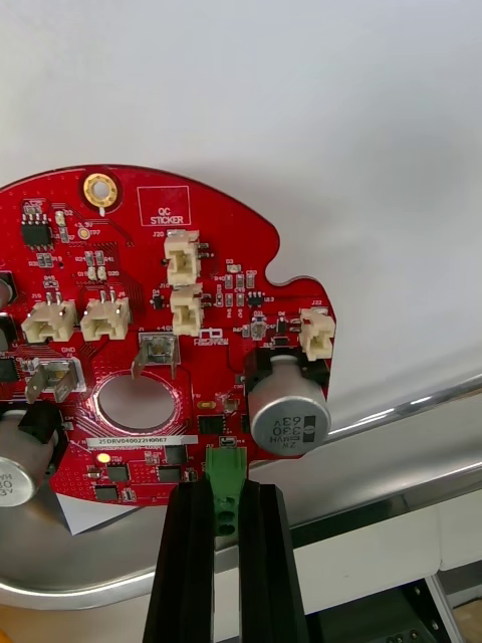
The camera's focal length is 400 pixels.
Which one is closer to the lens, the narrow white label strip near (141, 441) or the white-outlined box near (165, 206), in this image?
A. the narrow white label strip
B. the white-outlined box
B. the white-outlined box
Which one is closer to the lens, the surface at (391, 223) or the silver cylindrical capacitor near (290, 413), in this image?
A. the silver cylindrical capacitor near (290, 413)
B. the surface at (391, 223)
A. the silver cylindrical capacitor near (290, 413)
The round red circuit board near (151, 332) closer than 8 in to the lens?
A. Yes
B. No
A. Yes
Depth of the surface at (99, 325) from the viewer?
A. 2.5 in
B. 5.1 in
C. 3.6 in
C. 3.6 in
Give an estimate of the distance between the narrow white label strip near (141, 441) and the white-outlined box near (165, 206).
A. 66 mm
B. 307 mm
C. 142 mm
A. 66 mm
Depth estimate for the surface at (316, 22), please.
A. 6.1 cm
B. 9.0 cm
B. 9.0 cm
